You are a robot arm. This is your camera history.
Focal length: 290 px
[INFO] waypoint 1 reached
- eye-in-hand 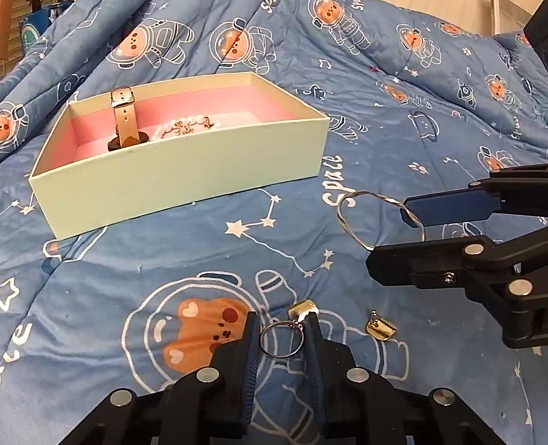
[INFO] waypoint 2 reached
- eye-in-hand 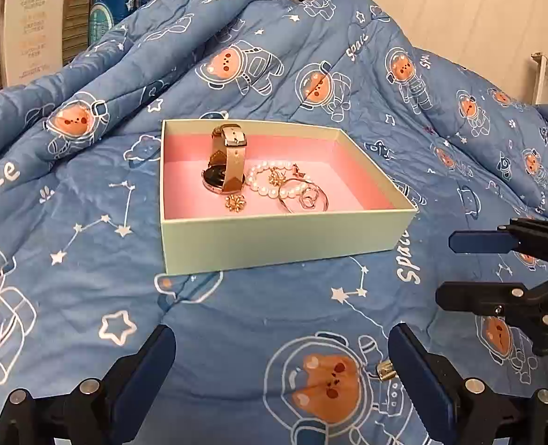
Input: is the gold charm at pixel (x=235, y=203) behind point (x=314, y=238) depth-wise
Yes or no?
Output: Yes
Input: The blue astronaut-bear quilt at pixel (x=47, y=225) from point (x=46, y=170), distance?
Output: 7.6 centimeters
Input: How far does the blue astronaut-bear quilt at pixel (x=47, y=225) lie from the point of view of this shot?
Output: 17.2 centimeters
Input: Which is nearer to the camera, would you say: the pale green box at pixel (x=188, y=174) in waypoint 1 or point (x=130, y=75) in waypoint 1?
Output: The pale green box at pixel (x=188, y=174) in waypoint 1
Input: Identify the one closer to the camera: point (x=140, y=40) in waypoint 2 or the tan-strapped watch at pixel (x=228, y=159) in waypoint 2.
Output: The tan-strapped watch at pixel (x=228, y=159) in waypoint 2
